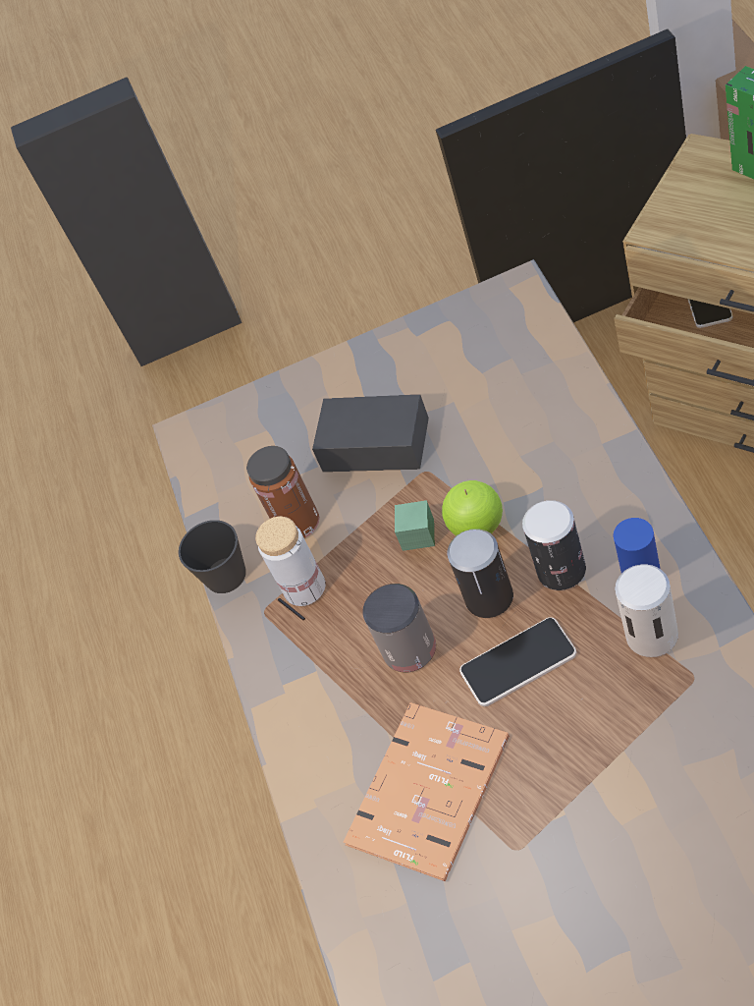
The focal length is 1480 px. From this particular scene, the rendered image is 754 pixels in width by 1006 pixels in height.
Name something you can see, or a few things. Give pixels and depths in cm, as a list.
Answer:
- cube (414,526): 203.9 cm

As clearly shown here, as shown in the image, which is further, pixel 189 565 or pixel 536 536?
pixel 189 565

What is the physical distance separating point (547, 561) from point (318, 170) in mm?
2390

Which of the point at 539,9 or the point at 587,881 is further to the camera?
the point at 539,9

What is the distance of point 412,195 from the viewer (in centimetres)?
390.6

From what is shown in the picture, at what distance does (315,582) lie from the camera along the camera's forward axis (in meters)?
2.036

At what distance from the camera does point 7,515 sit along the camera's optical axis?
141.61 inches

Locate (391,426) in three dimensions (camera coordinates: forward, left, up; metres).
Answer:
(2.141, -0.021, 0.110)

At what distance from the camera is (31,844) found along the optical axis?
3.040 meters

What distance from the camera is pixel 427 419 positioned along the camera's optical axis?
2.200 metres

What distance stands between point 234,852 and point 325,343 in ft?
4.348

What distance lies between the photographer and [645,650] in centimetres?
186.7

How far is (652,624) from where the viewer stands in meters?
1.815

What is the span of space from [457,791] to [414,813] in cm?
6.0

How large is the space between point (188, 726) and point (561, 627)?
4.508 feet

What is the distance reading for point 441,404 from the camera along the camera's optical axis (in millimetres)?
2218

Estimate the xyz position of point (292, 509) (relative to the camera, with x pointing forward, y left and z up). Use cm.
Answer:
(207.3, 11.9, -0.9)
